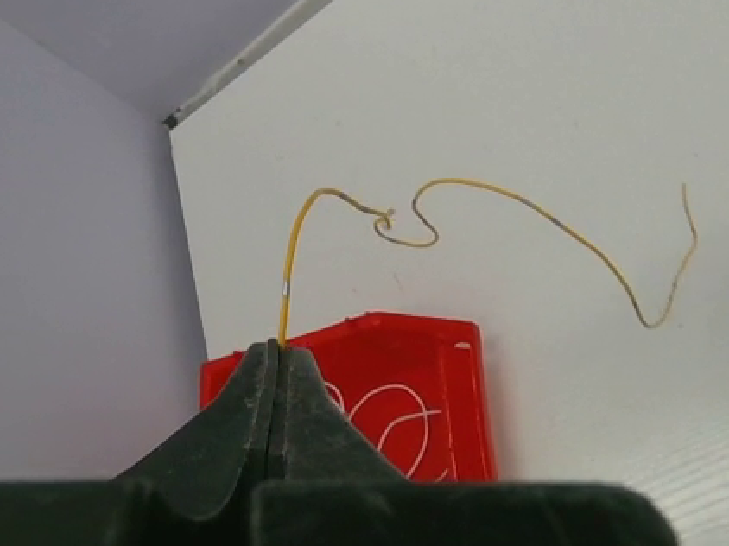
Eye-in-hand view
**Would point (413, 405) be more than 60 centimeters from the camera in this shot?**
No.

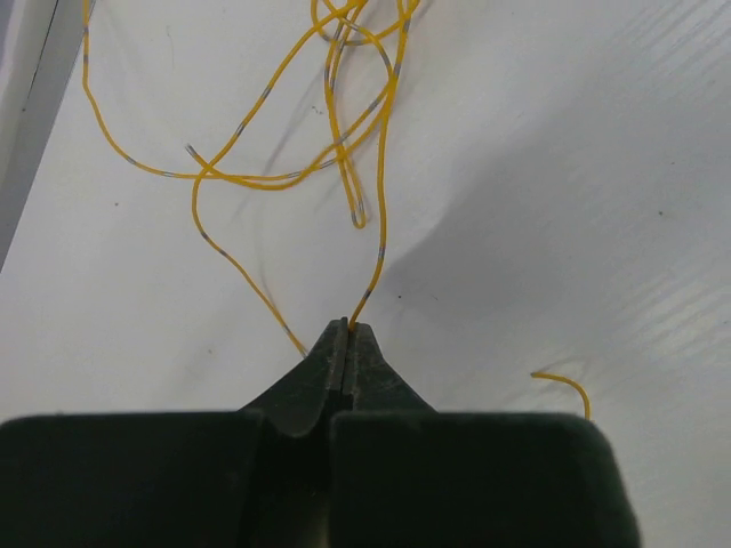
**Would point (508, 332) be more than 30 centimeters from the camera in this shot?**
No.

